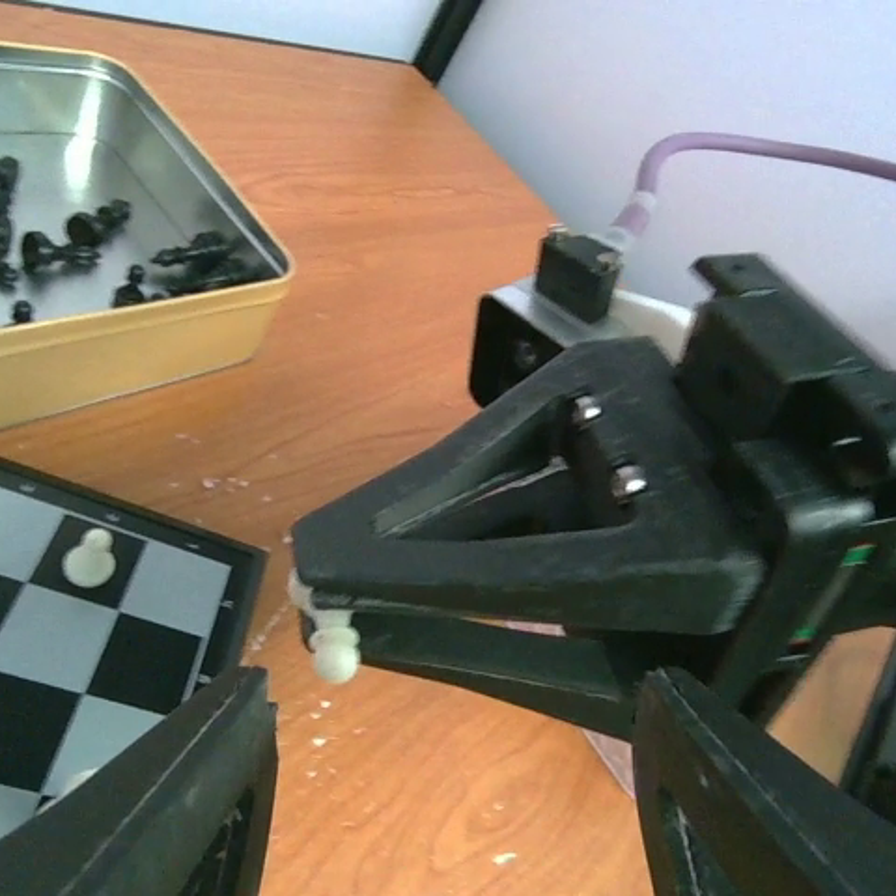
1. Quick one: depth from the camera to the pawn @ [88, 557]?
I'd say 0.26 meters.
